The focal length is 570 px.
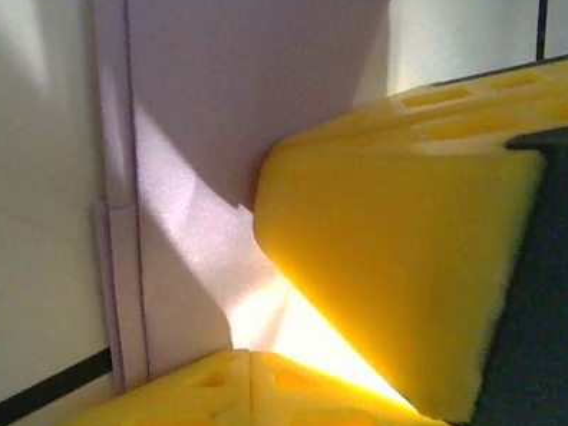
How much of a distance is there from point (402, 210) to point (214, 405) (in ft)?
0.112

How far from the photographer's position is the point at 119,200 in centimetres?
7.4

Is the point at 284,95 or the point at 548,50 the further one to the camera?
the point at 548,50

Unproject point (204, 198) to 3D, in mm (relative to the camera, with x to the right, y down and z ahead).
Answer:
(-12, -2, 83)

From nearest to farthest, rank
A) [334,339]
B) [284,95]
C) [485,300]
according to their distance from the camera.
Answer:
1. [485,300]
2. [284,95]
3. [334,339]

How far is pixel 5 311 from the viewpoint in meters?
0.068

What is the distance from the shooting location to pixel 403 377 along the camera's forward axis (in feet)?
0.230

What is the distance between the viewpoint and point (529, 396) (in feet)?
0.214

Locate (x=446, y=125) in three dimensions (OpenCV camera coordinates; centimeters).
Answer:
(2.1, -1.2, 7.6)

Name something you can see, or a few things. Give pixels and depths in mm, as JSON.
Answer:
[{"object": "lavender paper plane", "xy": [268, 12], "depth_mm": 81}]

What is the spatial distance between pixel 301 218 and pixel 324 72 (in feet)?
0.087

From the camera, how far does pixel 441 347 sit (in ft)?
0.218

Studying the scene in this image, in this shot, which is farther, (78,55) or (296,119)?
(296,119)

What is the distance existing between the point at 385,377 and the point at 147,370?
3.5 centimetres

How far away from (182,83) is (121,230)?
0.070 feet

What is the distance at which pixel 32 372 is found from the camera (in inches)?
2.86

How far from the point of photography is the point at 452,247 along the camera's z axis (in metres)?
0.064

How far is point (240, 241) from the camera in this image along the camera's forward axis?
0.089 meters
